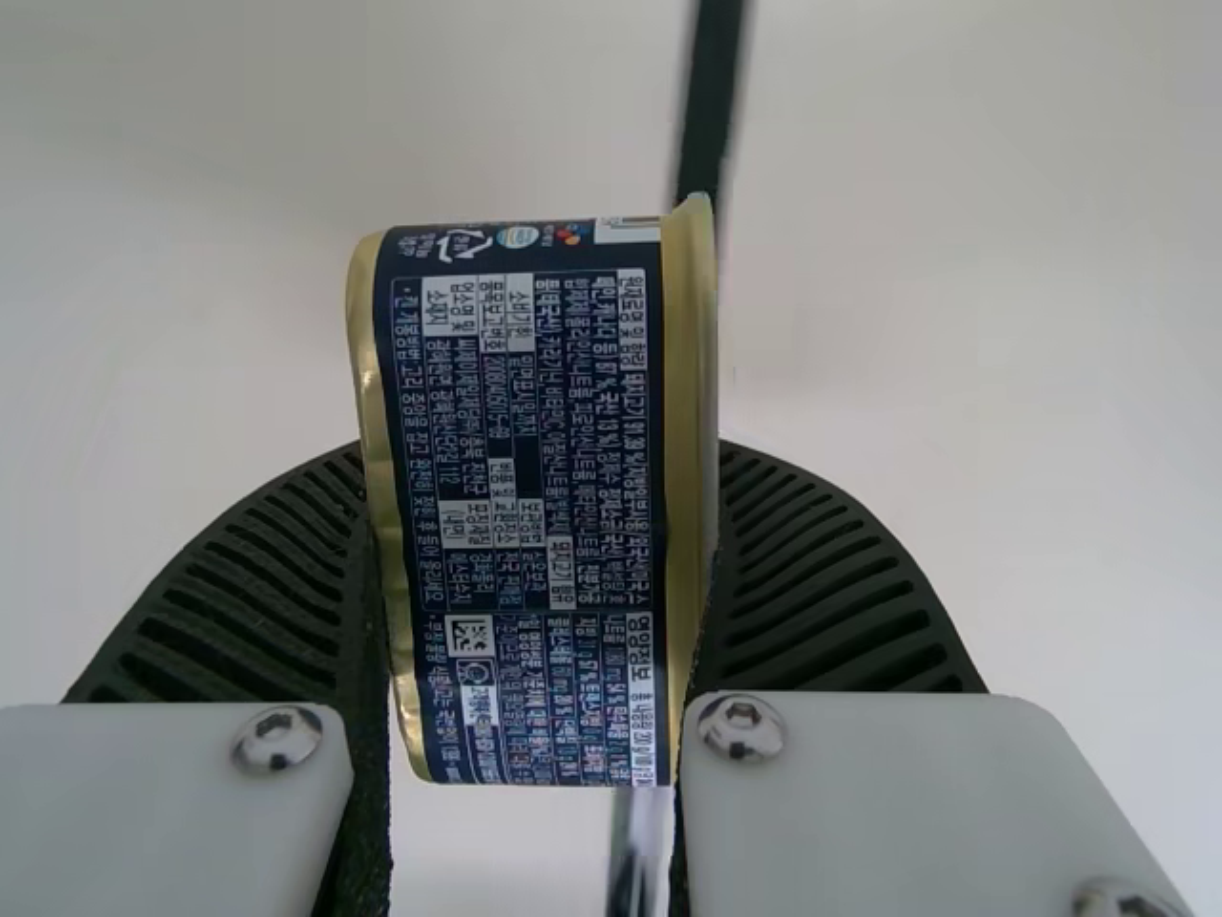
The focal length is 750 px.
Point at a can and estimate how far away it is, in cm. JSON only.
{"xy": [537, 358], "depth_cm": 9.4}
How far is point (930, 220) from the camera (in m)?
0.262
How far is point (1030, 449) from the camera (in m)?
0.270
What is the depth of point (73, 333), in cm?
24.7
